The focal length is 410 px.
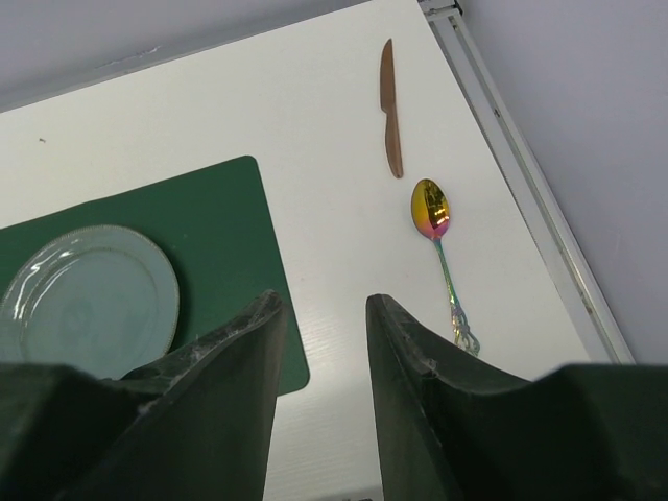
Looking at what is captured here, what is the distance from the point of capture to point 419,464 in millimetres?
71

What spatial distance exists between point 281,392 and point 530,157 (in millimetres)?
424

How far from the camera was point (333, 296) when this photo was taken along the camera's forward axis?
1.535ft

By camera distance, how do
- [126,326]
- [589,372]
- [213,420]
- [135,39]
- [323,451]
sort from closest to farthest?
[589,372], [213,420], [323,451], [126,326], [135,39]

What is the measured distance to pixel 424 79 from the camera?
553 mm

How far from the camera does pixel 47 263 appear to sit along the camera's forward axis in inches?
19.62

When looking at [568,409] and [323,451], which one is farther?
[323,451]

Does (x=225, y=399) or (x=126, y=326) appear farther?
(x=126, y=326)

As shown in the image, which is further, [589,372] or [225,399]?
[225,399]

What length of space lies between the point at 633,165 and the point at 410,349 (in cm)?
41.6

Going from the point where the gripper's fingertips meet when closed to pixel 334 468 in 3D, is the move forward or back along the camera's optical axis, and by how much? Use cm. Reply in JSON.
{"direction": "forward", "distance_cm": 26.2}

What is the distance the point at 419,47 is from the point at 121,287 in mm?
504

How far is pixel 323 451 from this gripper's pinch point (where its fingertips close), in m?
0.33

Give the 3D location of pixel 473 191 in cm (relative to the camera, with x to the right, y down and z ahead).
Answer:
(17.2, -6.8, 49.5)

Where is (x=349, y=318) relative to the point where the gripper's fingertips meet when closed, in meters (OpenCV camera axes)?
(0.022, 0.061, 0.309)

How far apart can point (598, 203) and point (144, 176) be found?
0.55m

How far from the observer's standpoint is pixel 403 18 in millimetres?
590

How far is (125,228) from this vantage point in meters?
0.52

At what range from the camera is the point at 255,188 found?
20.51 inches

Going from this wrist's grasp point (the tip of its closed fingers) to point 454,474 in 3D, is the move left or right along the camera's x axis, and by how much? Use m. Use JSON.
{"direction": "right", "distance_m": 0.021}

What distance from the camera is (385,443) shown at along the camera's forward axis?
0.345 feet

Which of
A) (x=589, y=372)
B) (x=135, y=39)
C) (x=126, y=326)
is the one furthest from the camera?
(x=135, y=39)

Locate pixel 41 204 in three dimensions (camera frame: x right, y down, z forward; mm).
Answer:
(-390, -58, 544)

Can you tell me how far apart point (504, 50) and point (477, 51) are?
0.168ft

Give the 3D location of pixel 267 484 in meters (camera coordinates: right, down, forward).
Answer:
(-0.065, 0.240, 0.411)

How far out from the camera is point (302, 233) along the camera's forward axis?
0.50 m

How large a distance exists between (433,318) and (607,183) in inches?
9.12
